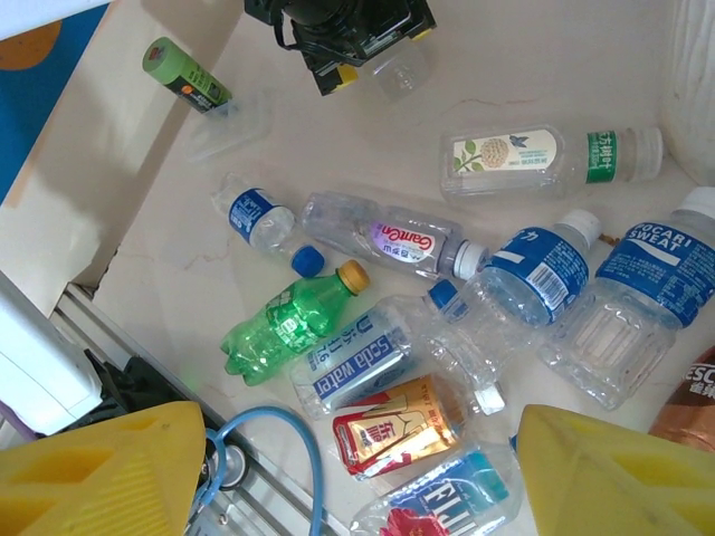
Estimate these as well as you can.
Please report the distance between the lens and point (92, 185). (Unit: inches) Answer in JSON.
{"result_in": 25.5}
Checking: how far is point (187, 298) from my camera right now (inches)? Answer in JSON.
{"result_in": 21.5}
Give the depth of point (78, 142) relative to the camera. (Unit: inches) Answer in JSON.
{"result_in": 24.0}
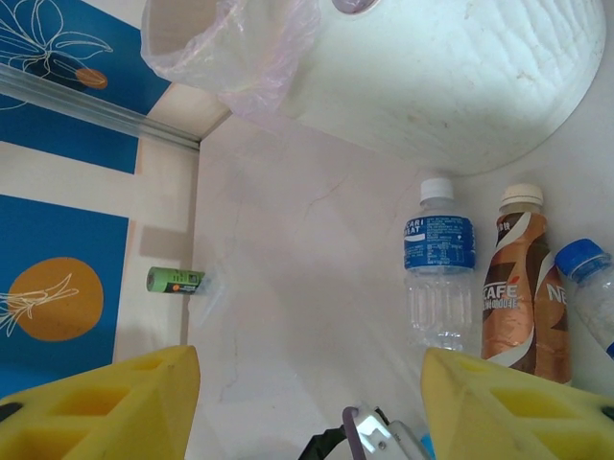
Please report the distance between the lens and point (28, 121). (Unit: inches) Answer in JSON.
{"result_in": 30.1}
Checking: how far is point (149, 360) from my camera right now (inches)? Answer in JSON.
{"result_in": 3.3}
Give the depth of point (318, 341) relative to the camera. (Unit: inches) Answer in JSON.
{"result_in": 19.9}
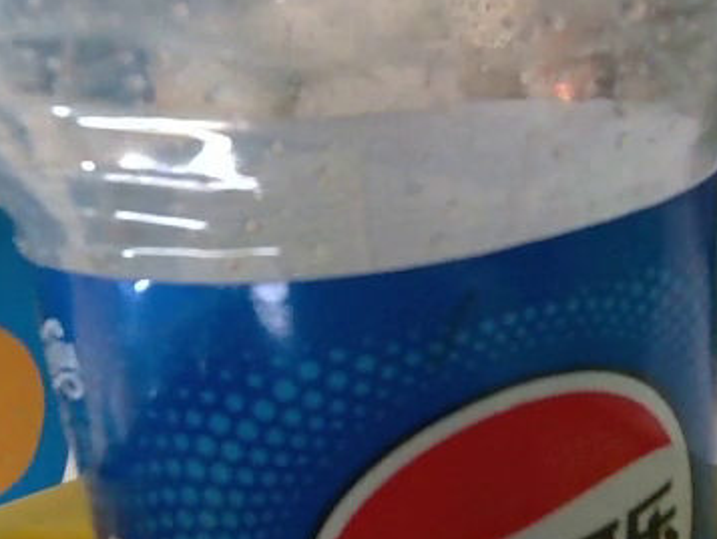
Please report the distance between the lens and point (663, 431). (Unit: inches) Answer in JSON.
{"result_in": 2.3}
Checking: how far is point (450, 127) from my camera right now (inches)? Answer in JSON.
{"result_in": 2.0}
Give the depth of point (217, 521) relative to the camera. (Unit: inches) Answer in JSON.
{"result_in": 2.1}
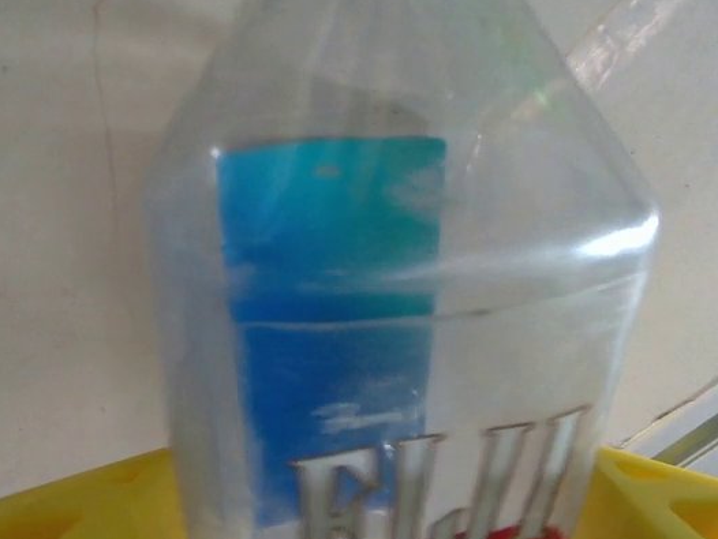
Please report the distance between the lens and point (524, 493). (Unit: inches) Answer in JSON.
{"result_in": 2.7}
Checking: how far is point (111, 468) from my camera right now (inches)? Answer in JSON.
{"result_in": 3.3}
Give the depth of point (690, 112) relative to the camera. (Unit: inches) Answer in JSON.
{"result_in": 3.7}
